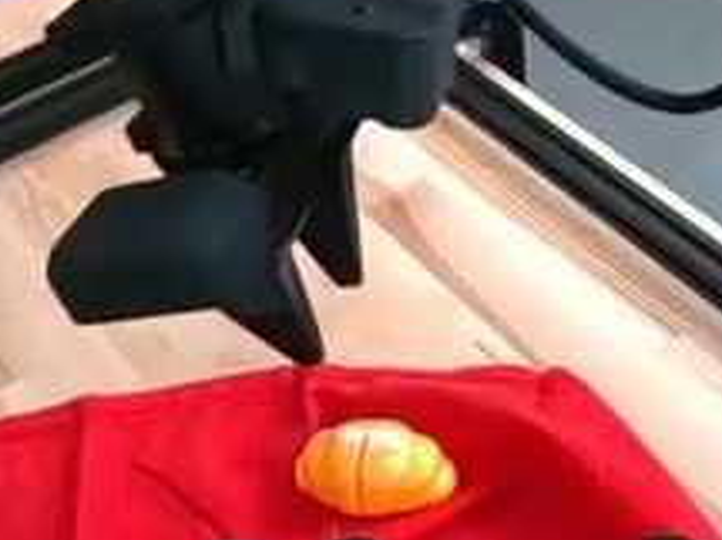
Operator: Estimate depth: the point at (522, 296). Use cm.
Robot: 57.4 cm
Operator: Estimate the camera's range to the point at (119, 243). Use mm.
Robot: 309 mm
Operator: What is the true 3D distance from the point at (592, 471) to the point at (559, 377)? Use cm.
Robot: 6.2 cm
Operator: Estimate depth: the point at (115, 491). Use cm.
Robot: 51.1 cm
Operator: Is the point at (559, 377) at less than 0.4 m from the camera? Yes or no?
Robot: No
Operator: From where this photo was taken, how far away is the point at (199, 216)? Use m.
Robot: 0.313 m
